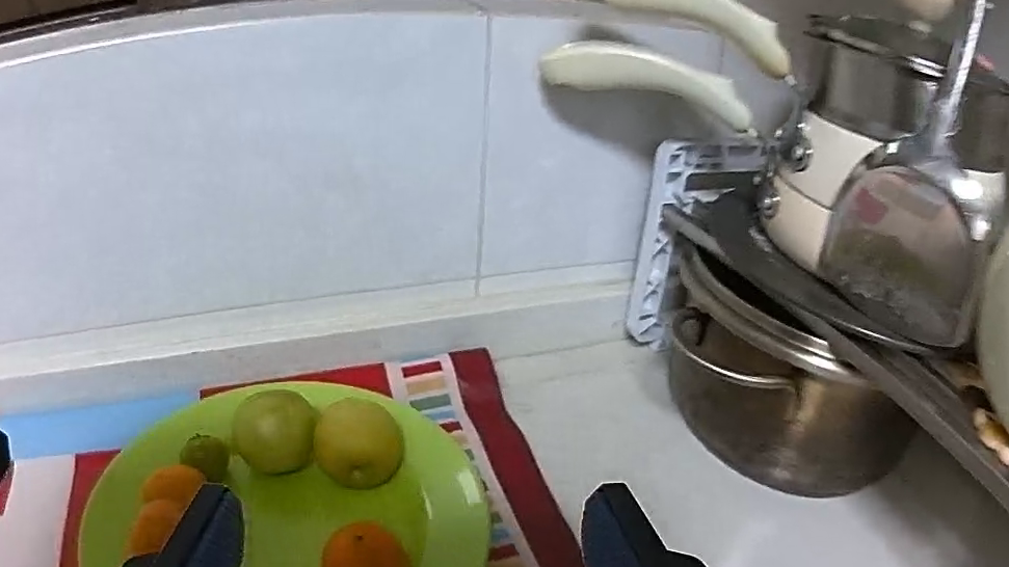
<question>To pick up the larger yellow-green fruit at (273, 428), how wide is it across?</question>
<answer>My estimate is 4.7cm.</answer>
<question>Quick one: depth of the larger yellow-green fruit at (273, 428)?</question>
<answer>The larger yellow-green fruit at (273, 428) sits about 34.6cm away.</answer>
<question>Camera distance of the orange at (365, 564)?</question>
<answer>Around 27.9cm.</answer>
